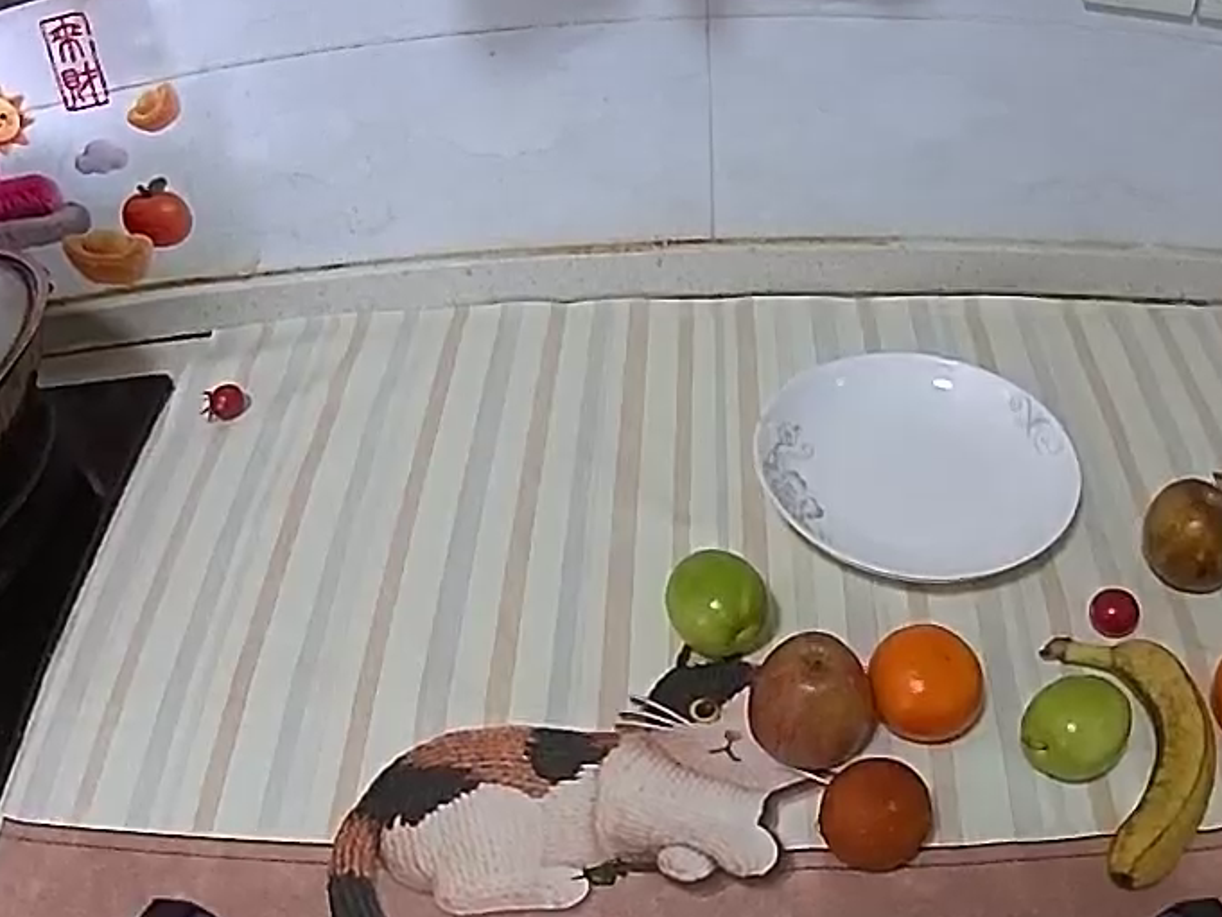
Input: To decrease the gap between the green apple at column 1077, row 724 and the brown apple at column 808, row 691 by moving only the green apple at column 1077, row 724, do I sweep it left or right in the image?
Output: left
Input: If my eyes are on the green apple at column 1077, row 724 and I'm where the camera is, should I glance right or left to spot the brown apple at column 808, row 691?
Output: left
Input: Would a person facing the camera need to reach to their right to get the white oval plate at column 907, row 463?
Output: no
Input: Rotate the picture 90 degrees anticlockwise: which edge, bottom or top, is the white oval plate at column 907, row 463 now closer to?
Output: top
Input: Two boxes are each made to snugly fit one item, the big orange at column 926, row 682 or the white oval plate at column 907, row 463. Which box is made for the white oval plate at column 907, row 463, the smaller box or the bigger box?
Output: the bigger box
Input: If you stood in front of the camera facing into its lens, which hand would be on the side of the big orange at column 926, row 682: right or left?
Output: left
